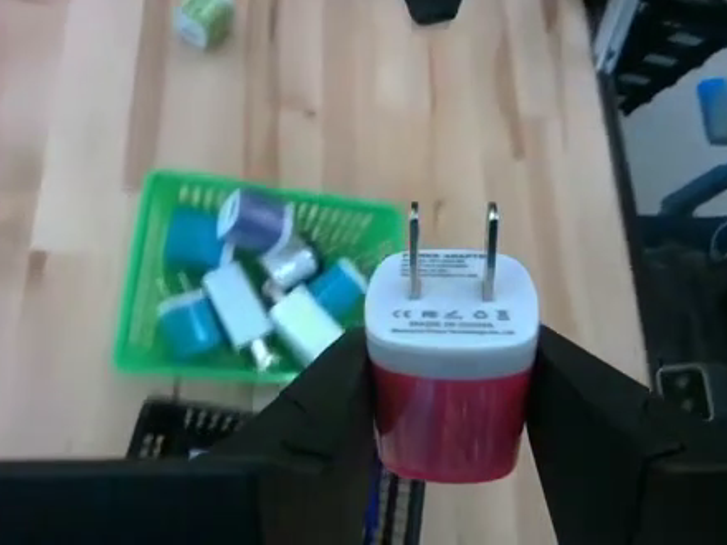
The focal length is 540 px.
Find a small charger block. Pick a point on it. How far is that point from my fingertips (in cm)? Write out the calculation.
Where the fingertips would meet: at (452, 346), depth ≈ 11.0 cm
Small charger block: at (451, 355), depth ≈ 8.1 cm
Ahead = object depth − fingertip depth = 8.1 − 11.0 = -2.9 cm
Right of the fingertips ≈ -0.3 cm
Down from the fingertips ≈ -0.3 cm
Total distance = √(ahead² + right² + down²) = √((-2.9)² + (-0.3)² + (-0.3)²) = 2.9 cm
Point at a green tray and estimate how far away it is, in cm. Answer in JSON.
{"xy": [258, 281], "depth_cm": 33.0}
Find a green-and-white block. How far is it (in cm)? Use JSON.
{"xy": [205, 12], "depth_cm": 36.9}
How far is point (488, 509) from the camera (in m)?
0.363
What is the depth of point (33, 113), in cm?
33.5
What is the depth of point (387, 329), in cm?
8.6
